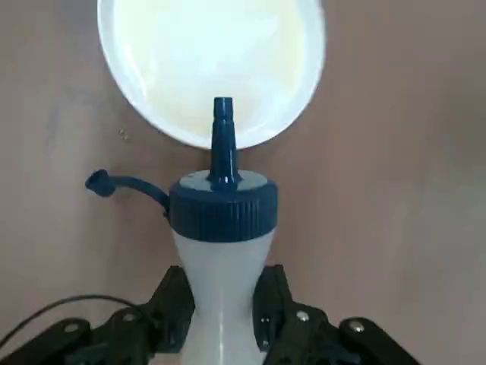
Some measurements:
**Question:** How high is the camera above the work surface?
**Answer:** around 26.3 centimetres

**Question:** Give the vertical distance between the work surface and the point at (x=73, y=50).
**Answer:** around 0.0 centimetres

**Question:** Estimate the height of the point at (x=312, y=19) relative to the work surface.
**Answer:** around 1.8 centimetres

